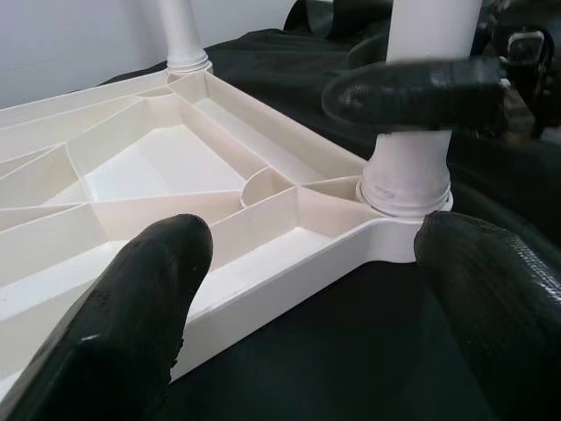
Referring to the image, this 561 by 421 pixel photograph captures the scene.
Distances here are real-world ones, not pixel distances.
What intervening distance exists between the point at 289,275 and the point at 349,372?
0.178 feet

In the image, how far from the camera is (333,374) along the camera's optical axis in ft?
0.566

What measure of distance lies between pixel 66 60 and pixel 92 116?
0.188 meters

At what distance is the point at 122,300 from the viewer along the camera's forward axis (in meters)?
0.061

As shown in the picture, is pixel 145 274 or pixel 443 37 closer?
pixel 145 274

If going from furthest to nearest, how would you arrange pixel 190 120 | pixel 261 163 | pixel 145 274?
pixel 190 120
pixel 261 163
pixel 145 274

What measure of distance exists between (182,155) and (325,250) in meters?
0.172

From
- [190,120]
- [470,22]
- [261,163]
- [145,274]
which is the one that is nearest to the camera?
[145,274]

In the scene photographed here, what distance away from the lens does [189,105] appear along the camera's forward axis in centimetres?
32.7

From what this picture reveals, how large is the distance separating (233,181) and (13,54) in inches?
13.85

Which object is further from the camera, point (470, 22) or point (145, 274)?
point (470, 22)

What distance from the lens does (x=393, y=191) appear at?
0.197 metres

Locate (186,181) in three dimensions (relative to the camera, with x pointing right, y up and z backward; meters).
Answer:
(-0.074, 0.023, -0.270)

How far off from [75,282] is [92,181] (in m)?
0.103

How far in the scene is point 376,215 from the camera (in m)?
0.203

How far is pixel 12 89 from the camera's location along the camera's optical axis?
1.385 feet

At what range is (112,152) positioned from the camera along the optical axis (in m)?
0.308

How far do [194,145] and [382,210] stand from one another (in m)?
0.188

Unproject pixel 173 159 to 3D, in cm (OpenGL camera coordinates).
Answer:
(-9.4, 4.5, -29.9)

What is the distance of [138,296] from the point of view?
6.4 centimetres

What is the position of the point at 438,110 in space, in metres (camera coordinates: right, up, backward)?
(0.062, 0.041, -0.143)

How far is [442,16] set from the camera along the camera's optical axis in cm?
13.9
